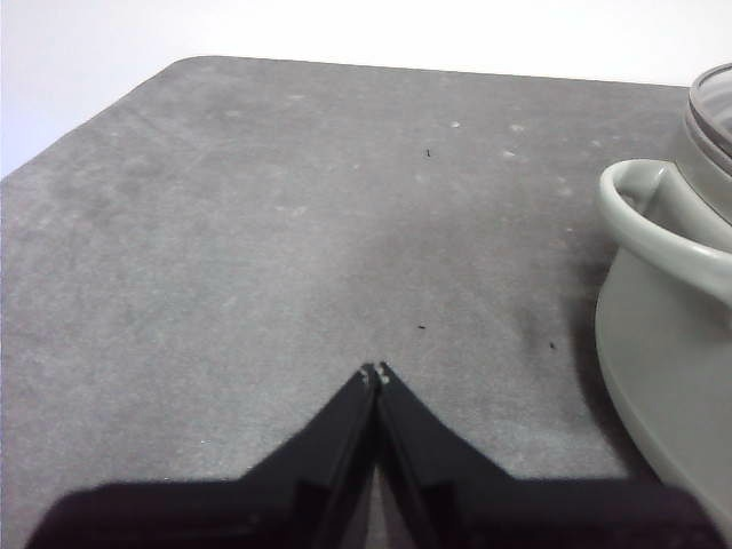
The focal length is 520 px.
[INFO] true distance point (208, 124) to point (612, 88) (inches): 19.7
[INFO] deeper object, point (450, 31) vs point (6, 420): point (450, 31)
[INFO] point (612, 88) distance to camera (inches): 26.3
[INFO] distance from camera to point (208, 124) (inches): 20.8
[INFO] depth reading for point (167, 327) (inches): 11.4
[INFO] estimated depth of point (328, 201) (inches): 16.1
[INFO] point (271, 235) z distance from camera (inches): 14.5
